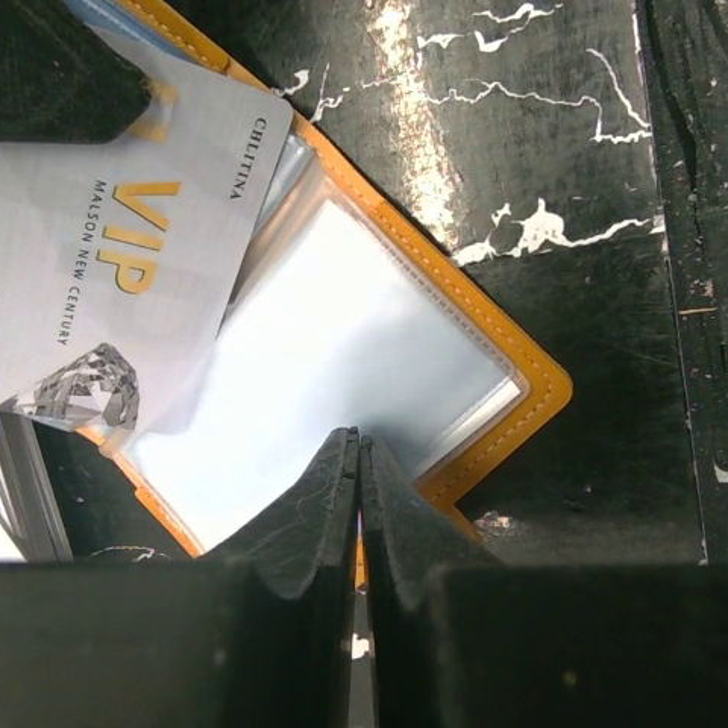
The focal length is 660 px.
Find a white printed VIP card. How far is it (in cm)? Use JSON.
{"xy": [112, 223], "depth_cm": 13.5}
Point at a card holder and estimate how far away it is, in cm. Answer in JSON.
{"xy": [395, 355], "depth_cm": 14.5}
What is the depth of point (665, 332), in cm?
13.2
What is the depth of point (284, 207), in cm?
14.4
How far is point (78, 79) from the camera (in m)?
0.11
